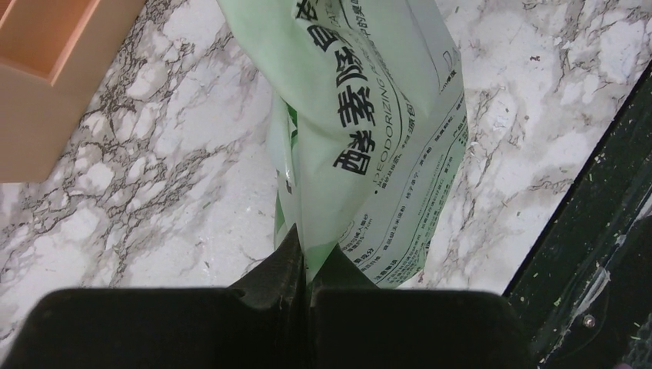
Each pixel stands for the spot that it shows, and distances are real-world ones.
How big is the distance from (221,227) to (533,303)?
294 mm

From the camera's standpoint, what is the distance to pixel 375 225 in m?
0.166

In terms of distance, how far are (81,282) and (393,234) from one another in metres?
0.275

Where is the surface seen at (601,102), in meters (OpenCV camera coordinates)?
(0.250, -0.079, 0.302)

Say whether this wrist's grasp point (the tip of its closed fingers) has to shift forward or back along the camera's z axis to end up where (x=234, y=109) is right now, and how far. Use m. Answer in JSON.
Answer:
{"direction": "forward", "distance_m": 0.135}

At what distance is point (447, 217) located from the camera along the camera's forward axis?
29.9 centimetres

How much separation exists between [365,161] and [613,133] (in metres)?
0.336

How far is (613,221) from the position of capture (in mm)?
308

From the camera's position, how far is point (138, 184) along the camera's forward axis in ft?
0.927

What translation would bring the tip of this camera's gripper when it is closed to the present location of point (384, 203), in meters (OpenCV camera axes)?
(0.034, -0.011, 0.016)

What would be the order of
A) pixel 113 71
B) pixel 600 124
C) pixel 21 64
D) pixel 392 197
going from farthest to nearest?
pixel 600 124, pixel 113 71, pixel 21 64, pixel 392 197

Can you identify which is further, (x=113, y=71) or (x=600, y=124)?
(x=600, y=124)

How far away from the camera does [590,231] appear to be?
0.307 meters

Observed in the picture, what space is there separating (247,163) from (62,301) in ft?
0.850

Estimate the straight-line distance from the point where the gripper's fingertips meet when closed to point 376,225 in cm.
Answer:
3.6

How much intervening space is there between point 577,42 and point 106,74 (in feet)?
1.359

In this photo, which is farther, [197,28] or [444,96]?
[197,28]

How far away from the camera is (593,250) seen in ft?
1.011

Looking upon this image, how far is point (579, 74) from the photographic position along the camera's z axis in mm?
300

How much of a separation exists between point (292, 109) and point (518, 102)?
27.7 cm

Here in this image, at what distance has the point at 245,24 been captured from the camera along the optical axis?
9.9 centimetres

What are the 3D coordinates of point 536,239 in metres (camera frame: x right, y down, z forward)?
(0.191, 0.047, 0.304)

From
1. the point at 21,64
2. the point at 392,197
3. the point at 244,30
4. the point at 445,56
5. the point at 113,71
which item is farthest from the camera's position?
the point at 113,71

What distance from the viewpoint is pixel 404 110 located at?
10.2cm

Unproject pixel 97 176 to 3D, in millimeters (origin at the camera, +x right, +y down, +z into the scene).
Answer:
(-197, -10, 280)

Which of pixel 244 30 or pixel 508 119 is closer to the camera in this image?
pixel 244 30

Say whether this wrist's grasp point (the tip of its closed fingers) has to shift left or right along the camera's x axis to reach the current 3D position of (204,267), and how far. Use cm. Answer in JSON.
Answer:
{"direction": "left", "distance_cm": 10.1}
